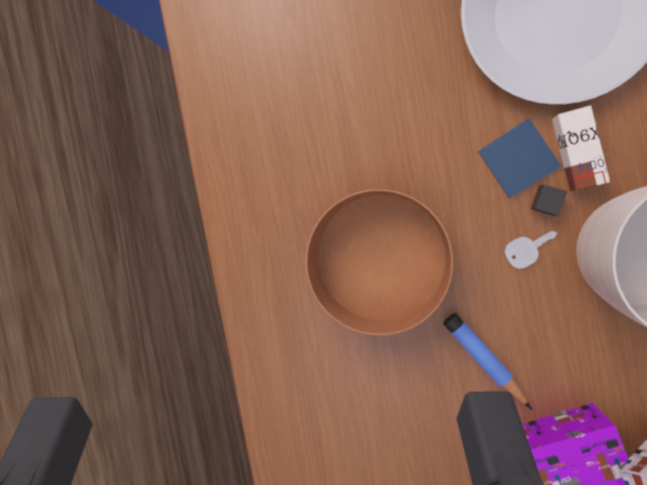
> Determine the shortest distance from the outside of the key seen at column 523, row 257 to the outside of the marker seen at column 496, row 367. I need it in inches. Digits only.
3
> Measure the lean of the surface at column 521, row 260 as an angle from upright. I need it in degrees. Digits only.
90
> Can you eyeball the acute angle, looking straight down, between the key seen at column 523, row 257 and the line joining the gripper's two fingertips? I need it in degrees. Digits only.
32
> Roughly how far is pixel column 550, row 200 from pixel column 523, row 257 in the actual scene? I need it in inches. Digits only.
2
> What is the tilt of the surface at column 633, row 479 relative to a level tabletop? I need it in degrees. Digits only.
51
